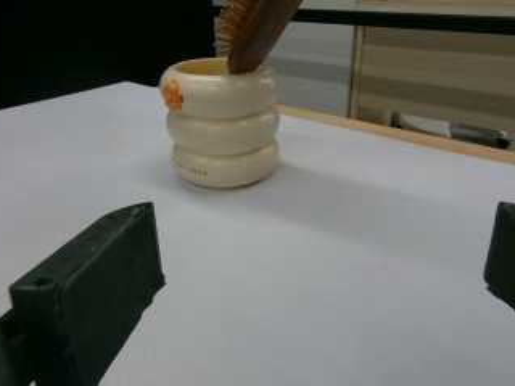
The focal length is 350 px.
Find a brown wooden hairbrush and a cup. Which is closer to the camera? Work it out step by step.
Brown wooden hairbrush: at (251, 20), depth ≈ 24.3 cm
Cup: at (224, 116), depth ≈ 27.9 cm
Comparison: 24.3 < 27.9
Closer: brown wooden hairbrush
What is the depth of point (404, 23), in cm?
100.3
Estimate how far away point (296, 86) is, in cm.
160.3
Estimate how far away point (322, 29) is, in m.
1.440
